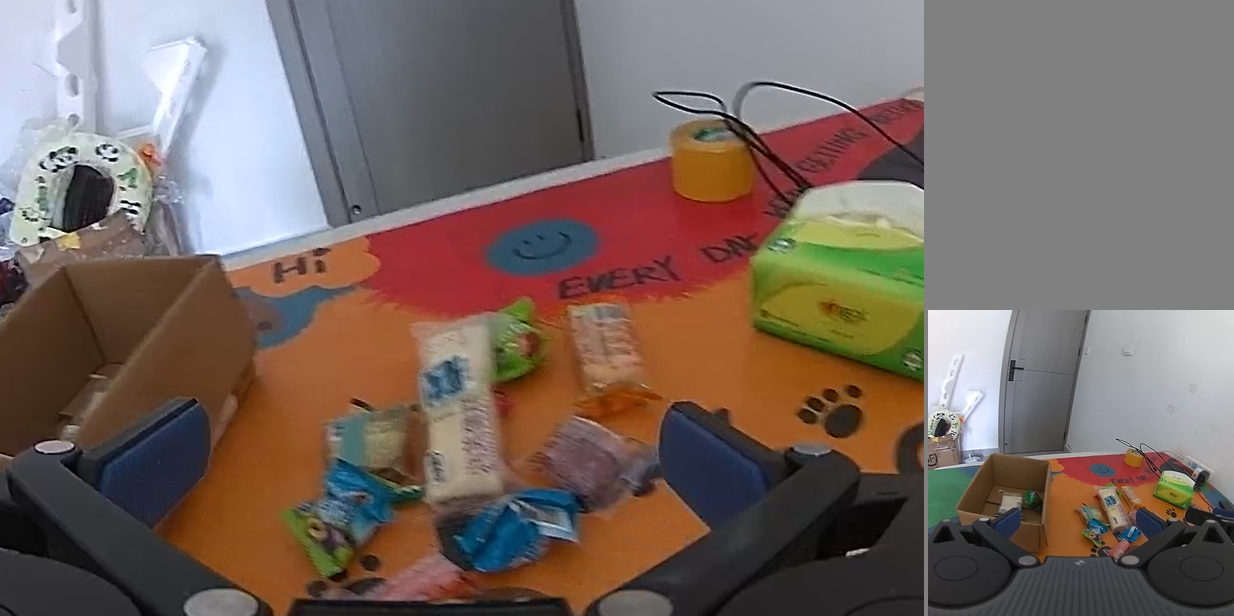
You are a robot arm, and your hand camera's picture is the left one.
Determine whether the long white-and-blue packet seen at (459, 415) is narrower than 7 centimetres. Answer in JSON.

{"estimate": true}

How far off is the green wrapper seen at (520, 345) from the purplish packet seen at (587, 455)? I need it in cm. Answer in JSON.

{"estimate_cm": 10.9}

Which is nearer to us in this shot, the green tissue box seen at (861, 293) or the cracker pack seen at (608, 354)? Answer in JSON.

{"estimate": "green tissue box"}

